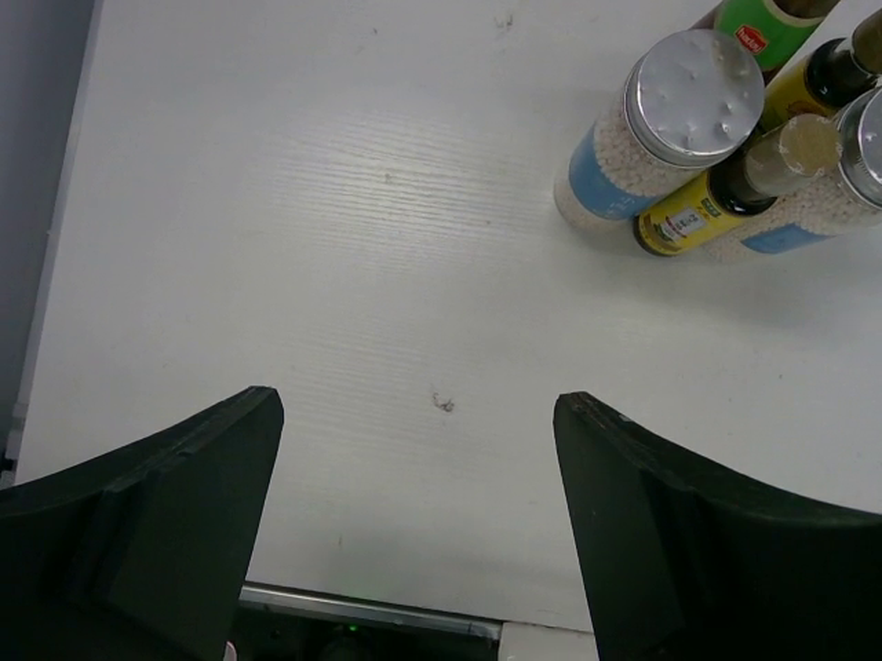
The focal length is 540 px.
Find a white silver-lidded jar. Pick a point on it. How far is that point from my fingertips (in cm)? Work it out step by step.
Where the fingertips would meet: pixel (415, 400), depth ≈ 14.9 cm
White silver-lidded jar: pixel (686, 106), depth ≈ 22.3 cm
Forward = object depth − fingertip depth = 22.3 − 14.9 = 7.4 cm
Right of the fingertips ≈ 11.1 cm
Down from the fingertips ≈ -11.4 cm
Distance = √(forward² + right² + down²) = √(7.4² + 11.1² + (-11.4)²) = 17.5 cm
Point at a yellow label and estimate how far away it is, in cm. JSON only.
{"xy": [686, 219], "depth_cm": 29.8}
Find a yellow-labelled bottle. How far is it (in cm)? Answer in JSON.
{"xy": [739, 189], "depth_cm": 25.5}
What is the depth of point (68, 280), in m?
0.36
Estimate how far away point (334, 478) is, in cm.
36.1
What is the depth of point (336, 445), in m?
0.36
